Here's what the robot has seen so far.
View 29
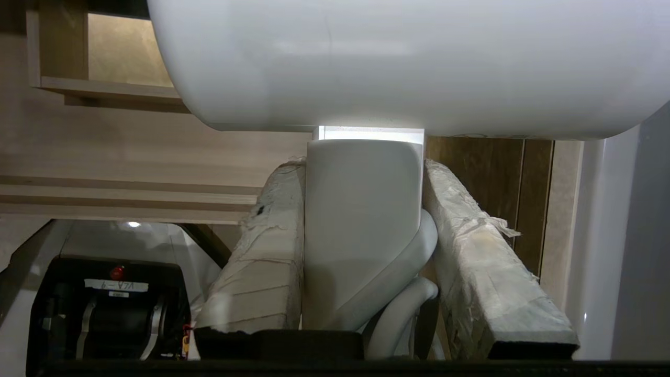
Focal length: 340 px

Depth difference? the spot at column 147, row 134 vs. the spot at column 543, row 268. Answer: 18.1 cm
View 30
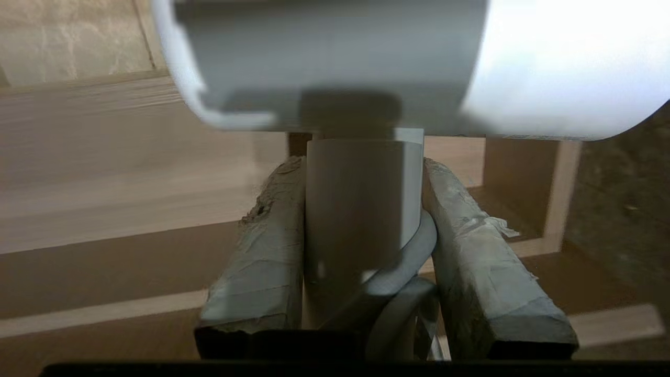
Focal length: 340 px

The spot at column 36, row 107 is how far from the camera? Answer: 32.2 cm
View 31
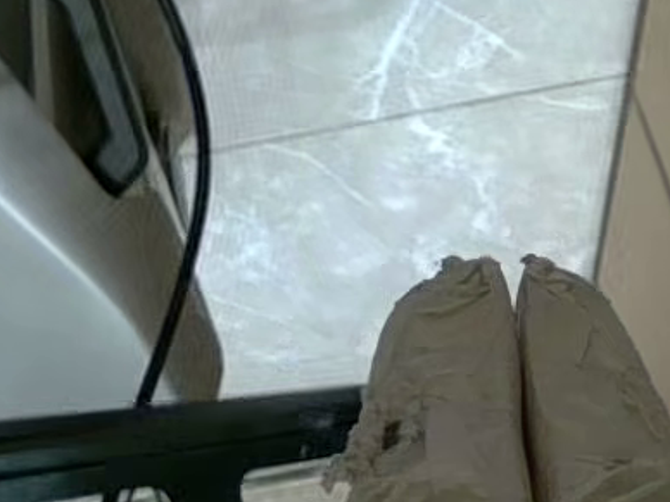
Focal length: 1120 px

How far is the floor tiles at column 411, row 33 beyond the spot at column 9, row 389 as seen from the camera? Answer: 18.7 cm
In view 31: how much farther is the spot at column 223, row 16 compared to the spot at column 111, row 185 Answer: 21.2 cm
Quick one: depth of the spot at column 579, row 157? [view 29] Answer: 47.7 cm
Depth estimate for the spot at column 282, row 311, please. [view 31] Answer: 113.6 cm
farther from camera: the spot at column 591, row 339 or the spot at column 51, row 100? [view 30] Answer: the spot at column 51, row 100
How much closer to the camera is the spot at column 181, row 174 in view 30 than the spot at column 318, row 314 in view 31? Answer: 78.9 cm
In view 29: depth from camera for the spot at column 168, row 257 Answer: 71.9 cm
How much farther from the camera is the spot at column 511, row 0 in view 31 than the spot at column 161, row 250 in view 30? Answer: 45.8 cm
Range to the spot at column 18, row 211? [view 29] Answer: 46.2 cm
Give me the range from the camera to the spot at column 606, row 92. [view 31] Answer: 92.3 cm
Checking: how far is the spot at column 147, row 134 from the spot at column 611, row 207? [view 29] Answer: 79.9 cm
